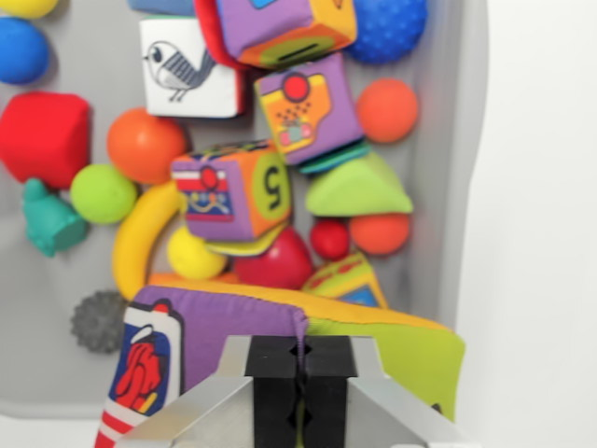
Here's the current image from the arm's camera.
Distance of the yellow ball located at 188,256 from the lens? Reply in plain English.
Close to 48.6 cm.
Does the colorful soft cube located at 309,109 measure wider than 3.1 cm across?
yes
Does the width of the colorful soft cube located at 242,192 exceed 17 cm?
no
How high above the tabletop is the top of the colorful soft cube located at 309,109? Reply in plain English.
It reaches 8.1 cm.
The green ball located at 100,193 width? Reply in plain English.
About 6.1 cm, judging by the image.
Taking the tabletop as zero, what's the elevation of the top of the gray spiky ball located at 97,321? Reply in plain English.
It reaches 5.1 cm.
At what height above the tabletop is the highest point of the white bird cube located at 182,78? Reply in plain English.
Its top is 7.5 cm up.
